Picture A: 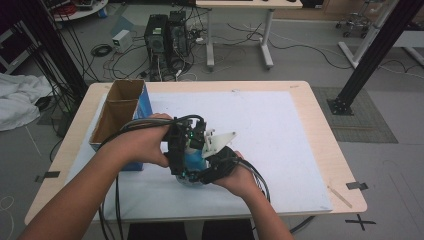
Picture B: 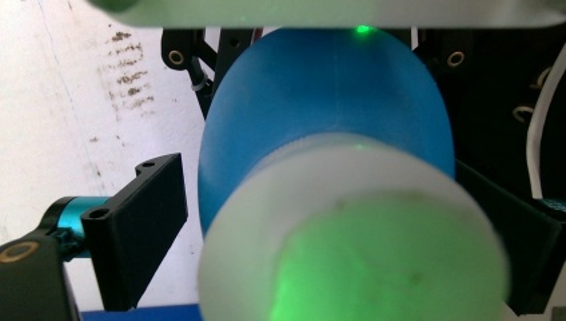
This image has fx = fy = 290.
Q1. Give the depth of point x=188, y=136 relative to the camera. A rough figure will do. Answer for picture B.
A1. 257 mm

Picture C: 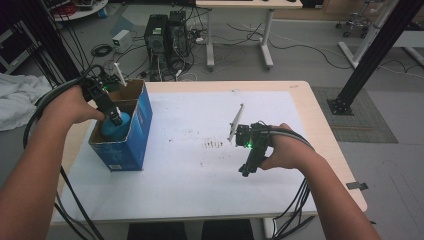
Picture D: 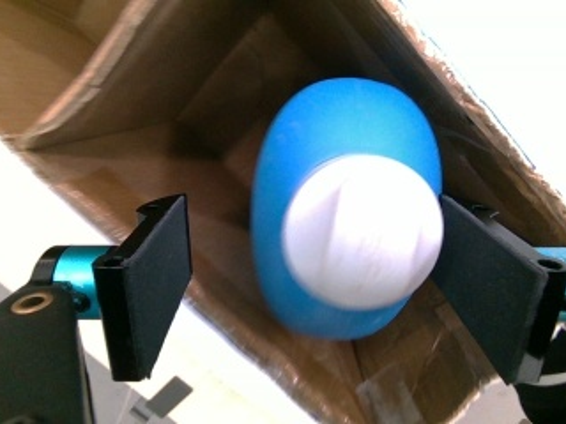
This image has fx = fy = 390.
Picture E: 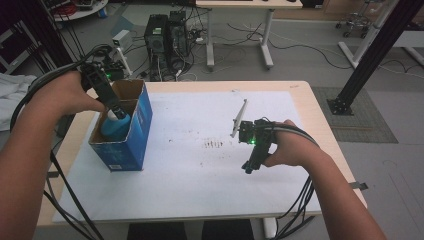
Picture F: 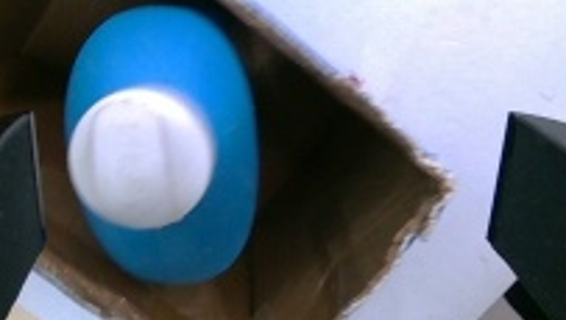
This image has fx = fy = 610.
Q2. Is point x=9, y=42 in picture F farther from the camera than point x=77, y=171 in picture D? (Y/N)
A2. Y

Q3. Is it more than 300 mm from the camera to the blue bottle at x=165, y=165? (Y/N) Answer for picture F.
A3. N

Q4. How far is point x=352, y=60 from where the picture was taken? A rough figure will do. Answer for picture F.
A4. 326 mm

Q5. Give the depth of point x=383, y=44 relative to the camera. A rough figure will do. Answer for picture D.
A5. 102 mm

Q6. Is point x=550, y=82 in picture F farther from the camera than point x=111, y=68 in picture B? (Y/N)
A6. Y

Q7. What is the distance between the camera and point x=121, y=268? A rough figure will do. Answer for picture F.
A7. 194 mm

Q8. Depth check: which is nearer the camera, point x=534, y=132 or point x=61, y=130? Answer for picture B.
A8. point x=61, y=130

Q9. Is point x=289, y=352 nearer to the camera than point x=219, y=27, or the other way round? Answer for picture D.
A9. point x=289, y=352

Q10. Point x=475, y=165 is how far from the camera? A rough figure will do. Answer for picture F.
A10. 347 mm

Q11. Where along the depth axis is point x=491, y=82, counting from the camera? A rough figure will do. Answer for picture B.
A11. 307 mm

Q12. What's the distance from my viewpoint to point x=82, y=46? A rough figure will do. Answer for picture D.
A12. 222 mm

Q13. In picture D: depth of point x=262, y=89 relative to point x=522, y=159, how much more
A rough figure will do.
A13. 153 mm

